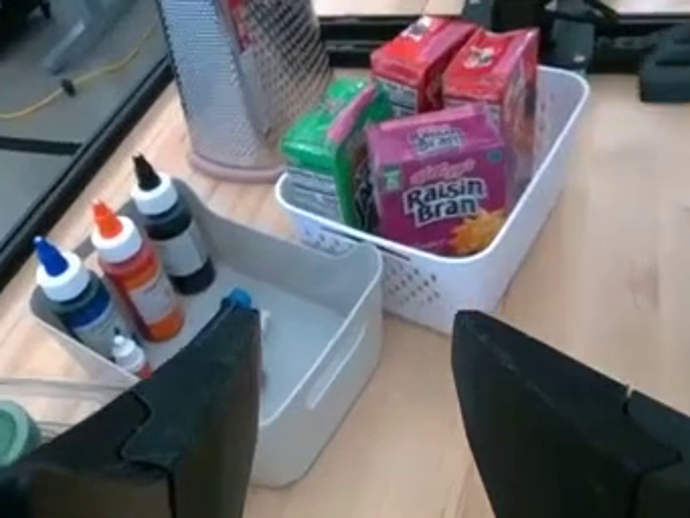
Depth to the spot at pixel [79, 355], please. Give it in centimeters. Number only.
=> 39.0
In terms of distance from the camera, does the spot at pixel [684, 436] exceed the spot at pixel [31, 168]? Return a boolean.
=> False
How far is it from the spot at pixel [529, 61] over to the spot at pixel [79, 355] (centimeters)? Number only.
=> 34.6
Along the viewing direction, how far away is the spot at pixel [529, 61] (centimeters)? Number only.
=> 44.1
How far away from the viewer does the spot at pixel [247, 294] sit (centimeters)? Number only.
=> 46.2
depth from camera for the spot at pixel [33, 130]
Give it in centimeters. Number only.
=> 235.6
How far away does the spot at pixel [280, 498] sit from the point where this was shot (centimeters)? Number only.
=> 37.4
